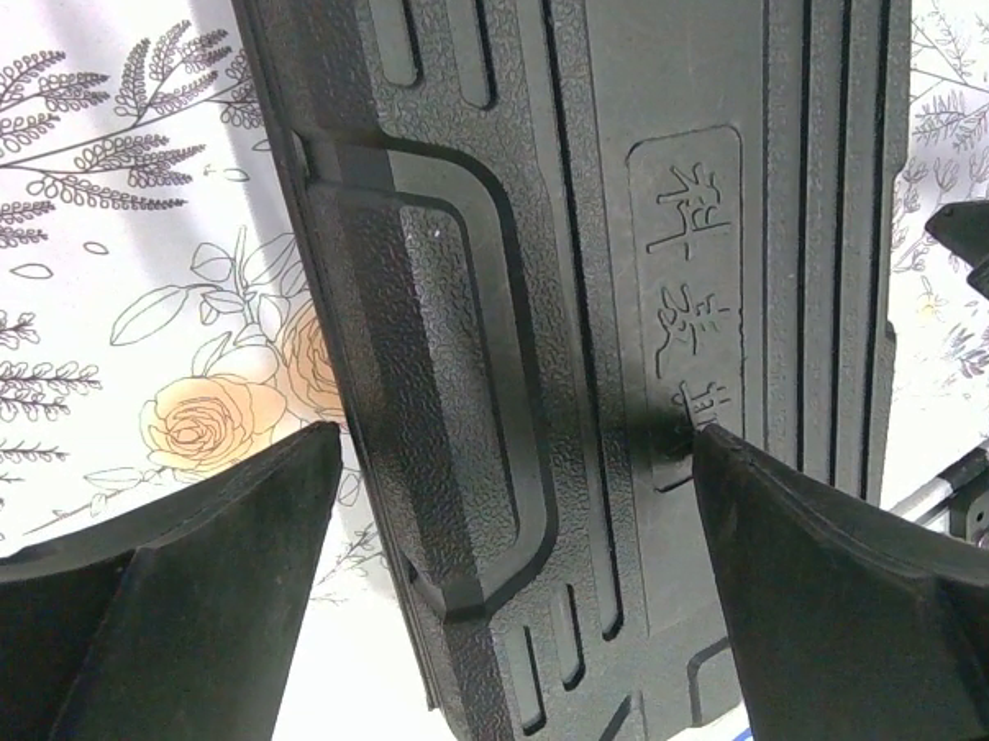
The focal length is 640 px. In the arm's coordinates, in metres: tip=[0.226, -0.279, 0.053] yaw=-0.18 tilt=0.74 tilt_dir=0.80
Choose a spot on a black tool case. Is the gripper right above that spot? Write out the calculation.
Black tool case: at (587, 182)
Spot straight below the gripper: (512, 436)
Gap right in the image ≈ 0.005 m
Gap up in the image ≈ 0.057 m
Image right, in the arm's axes = (cos(yaw), sin(yaw)) = (cos(-0.18), sin(-0.18)) = (0.984, -0.179)
Image up, in the arm's axes = (-sin(yaw), cos(yaw)) = (0.179, 0.984)
Move = gap right * image right + gap up * image up = 0.005 * (0.984, -0.179) + 0.057 * (0.179, 0.984) = (0.015, 0.055) m
Goal = tip + move = (0.226, -0.279) + (0.015, 0.055) = (0.241, -0.224) m
Distance to move = sqrt(0.015^2 + 0.055^2) = 0.057 m
Lined up (within 0.02 m)? 0.057 >= 0.02, so no
